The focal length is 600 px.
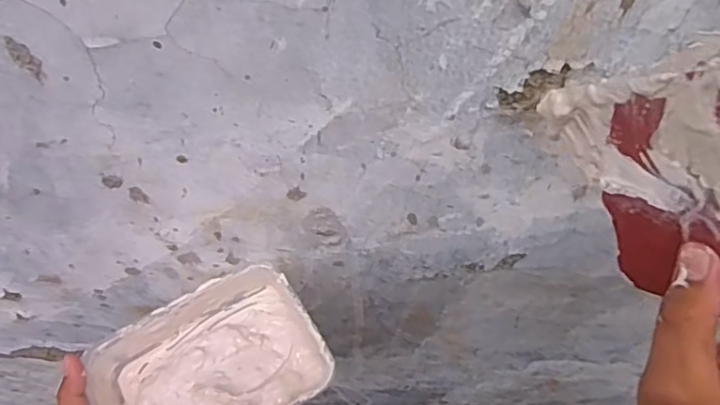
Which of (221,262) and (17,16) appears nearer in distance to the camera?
(17,16)

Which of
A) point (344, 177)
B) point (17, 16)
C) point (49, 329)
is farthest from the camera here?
point (49, 329)

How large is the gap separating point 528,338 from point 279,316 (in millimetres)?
295

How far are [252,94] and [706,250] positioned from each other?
0.23 meters

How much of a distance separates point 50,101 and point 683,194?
0.31m

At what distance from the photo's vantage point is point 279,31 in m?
0.29

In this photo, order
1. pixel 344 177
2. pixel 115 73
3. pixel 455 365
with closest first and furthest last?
pixel 115 73 → pixel 344 177 → pixel 455 365

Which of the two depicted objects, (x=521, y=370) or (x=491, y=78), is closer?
(x=491, y=78)

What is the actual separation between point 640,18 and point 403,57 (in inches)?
4.34

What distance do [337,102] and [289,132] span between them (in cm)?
3.8

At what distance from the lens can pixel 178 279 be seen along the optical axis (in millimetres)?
506

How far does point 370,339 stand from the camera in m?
0.63

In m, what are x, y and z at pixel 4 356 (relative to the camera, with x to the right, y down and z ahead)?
(-0.416, 0.180, 0.669)

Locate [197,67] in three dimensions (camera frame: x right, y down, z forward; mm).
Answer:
(-83, -68, 309)

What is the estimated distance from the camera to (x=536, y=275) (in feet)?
1.68

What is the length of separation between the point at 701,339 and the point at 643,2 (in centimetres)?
15.1

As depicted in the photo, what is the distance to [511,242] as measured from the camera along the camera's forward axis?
46.4 centimetres

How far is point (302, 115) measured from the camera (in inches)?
13.43

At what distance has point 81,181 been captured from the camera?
1.283 ft

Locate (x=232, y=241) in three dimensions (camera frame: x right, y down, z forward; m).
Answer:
(-0.099, 0.031, 0.456)

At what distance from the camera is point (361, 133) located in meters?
0.35

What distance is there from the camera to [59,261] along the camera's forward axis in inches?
18.96

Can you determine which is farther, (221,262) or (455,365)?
(455,365)
